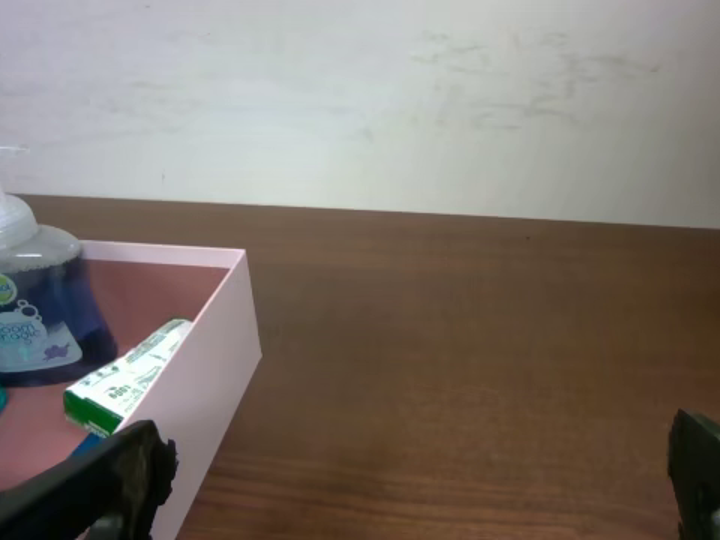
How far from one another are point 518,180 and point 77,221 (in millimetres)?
538

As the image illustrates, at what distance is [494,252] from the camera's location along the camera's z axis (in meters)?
0.53

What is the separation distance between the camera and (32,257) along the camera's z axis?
31.0cm

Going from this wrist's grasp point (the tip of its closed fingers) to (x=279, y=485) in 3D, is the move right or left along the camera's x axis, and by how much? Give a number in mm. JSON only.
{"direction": "left", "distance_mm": 53}

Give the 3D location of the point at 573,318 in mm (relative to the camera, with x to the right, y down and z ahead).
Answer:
(191, 43, 420)

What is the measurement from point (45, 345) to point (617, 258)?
1.719 ft

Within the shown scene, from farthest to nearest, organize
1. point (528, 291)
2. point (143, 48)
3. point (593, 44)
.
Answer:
point (143, 48)
point (593, 44)
point (528, 291)

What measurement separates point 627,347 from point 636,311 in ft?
0.20

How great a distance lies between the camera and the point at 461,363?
372 mm

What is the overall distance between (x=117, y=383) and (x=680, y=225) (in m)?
0.63

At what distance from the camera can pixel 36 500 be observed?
6.8cm

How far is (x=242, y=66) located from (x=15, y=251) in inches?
13.75

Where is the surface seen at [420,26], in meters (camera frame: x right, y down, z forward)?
(0.066, -0.263, 0.518)

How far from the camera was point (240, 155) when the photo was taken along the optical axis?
2.039ft

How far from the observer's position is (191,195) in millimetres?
661

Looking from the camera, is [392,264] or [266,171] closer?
[392,264]

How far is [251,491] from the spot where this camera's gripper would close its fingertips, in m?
0.22

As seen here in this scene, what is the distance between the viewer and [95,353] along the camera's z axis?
14.09 inches

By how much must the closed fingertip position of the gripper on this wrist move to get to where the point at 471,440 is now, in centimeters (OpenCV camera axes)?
(6.5, 7.5, 21.4)

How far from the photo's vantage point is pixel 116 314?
1.209 feet

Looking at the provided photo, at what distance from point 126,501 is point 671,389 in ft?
1.23

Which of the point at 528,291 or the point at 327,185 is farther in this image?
the point at 327,185

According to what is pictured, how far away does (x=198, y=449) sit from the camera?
0.915 ft

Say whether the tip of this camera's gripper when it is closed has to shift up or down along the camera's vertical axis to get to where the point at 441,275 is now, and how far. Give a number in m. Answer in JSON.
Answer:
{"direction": "up", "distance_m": 0.029}

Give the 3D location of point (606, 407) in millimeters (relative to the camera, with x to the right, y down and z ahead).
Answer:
(173, 96, 327)

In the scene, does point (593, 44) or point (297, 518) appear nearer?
point (297, 518)

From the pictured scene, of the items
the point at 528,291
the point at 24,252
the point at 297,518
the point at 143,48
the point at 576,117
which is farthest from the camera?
the point at 143,48
